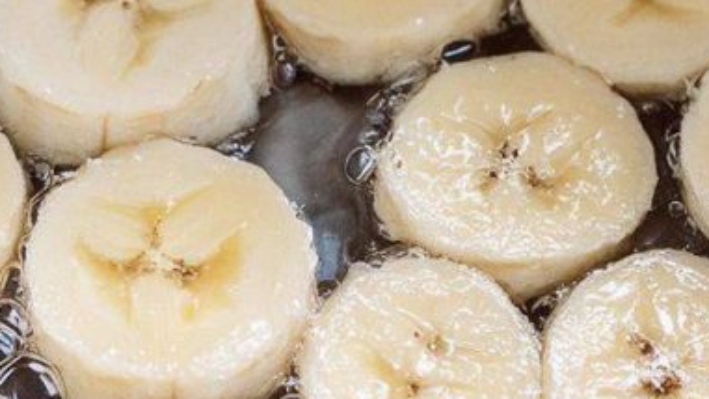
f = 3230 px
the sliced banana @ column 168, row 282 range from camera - 14.0 in
